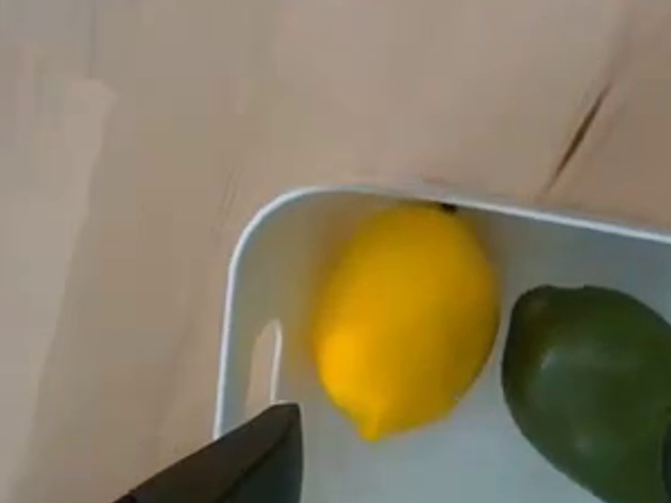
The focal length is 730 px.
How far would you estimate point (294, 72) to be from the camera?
23.1cm

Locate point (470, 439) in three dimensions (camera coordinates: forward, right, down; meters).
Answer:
(0.237, 0.046, 0.063)

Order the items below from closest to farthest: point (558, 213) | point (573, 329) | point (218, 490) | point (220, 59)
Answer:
point (218, 490) < point (573, 329) < point (558, 213) < point (220, 59)

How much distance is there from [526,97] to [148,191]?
127mm

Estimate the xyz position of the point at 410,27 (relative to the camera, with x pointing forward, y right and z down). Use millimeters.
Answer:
(219, 23, -66)

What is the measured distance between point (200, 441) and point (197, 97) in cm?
12.2

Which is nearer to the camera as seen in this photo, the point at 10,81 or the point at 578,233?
the point at 578,233

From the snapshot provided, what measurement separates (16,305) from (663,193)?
22.6 centimetres

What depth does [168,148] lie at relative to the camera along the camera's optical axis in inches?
9.67

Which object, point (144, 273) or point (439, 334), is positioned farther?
point (144, 273)

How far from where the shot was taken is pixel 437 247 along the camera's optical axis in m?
0.187

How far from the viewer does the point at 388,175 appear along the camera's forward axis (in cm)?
23.0

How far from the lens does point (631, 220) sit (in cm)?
21.4

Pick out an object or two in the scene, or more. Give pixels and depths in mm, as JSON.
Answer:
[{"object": "green avocado", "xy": [620, 392], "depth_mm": 172}]

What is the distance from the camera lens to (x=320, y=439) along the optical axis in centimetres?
24.8

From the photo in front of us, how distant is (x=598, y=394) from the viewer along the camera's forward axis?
0.174 m

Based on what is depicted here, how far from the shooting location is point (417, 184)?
0.227 metres

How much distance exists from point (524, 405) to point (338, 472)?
87 millimetres
